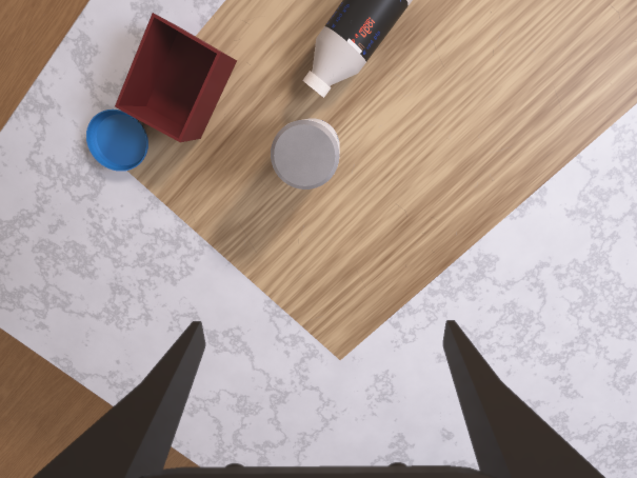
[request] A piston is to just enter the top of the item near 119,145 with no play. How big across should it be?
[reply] around 0.070 metres
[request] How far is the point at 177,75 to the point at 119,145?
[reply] around 0.114 metres
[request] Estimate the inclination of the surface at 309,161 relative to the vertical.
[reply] around 90°
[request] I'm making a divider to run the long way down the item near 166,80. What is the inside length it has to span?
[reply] around 0.097 metres
